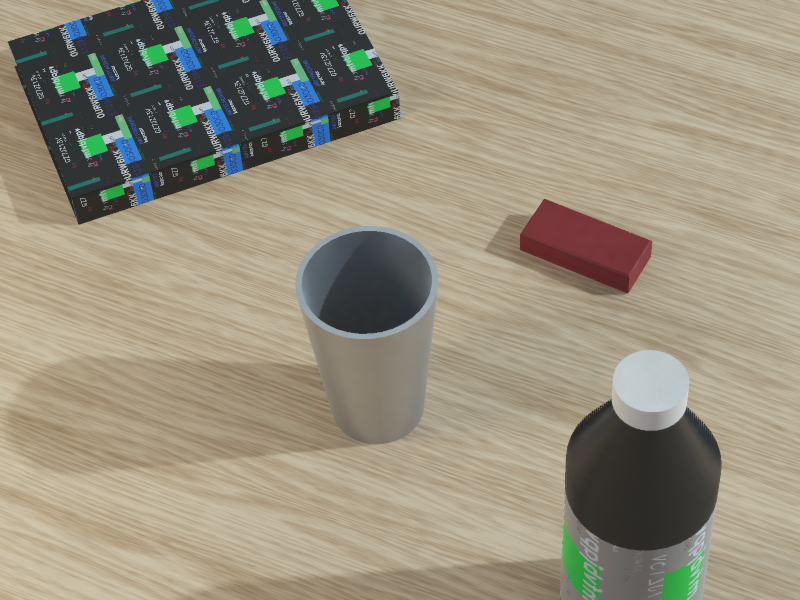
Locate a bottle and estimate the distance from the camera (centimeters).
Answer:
(640, 490), 82.9 centimeters

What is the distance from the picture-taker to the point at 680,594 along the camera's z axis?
0.891 m

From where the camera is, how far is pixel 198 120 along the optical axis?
1.134 metres

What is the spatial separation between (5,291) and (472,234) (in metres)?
0.252

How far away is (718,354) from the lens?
104.9 centimetres

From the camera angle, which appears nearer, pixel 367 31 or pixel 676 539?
pixel 676 539

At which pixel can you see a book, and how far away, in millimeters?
(196,92), 1147 millimeters

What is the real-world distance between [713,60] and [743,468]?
0.909 feet

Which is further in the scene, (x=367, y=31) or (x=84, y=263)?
(x=367, y=31)

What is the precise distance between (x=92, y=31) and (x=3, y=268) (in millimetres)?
161

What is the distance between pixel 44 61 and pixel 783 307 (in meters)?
0.437

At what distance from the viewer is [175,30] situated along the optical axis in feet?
3.862

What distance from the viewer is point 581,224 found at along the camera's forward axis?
1.085 metres

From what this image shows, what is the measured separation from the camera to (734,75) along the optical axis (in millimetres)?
1166

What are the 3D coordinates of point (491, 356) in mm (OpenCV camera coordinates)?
(47, 29, 1054)

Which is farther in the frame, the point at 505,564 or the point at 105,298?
the point at 105,298

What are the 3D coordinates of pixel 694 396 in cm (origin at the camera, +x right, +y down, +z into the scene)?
(14.9, 4.9, 103.4)

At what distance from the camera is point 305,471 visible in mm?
1016

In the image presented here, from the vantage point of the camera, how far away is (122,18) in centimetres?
118.5
